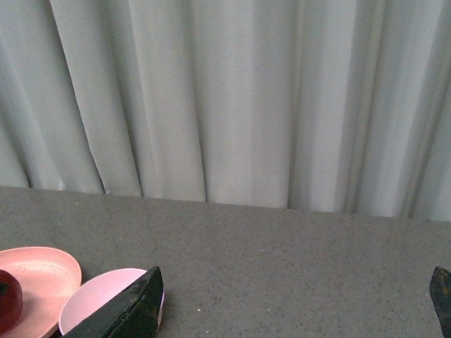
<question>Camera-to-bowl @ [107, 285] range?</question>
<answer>about 17.2 inches</answer>
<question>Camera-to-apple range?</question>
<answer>about 15.7 inches</answer>
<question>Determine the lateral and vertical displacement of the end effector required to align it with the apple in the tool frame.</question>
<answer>12.5 inches to the left; 9.3 inches down</answer>
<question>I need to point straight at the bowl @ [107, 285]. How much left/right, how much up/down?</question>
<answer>8.6 inches to the left; 9.7 inches down</answer>
